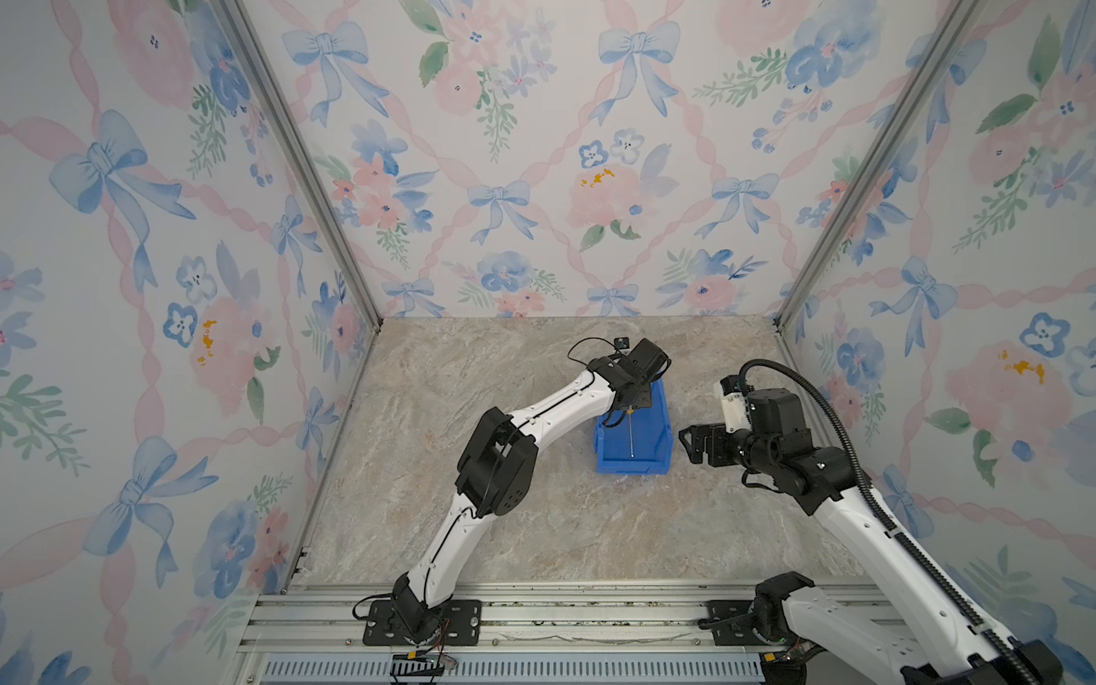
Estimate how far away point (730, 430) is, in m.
0.69
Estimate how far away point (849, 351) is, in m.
0.99
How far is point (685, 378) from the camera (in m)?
1.11
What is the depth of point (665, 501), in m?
0.90
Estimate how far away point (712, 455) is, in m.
0.69
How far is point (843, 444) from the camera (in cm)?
50.3
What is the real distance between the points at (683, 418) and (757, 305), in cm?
45.3
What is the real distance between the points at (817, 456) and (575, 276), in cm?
76.0
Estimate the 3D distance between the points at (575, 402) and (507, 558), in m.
0.40
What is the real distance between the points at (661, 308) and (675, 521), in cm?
61.0
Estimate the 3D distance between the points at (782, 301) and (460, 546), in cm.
108.0
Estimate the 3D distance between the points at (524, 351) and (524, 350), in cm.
0.2
